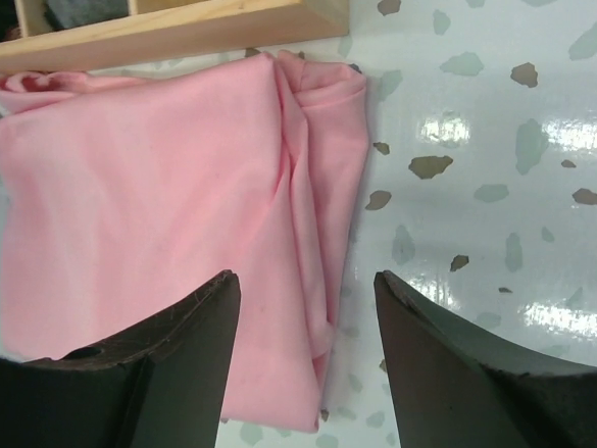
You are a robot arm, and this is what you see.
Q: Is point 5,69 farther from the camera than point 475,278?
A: yes
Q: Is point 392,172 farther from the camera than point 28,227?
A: no
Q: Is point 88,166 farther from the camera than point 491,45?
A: yes
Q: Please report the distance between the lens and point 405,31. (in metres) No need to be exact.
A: 0.18
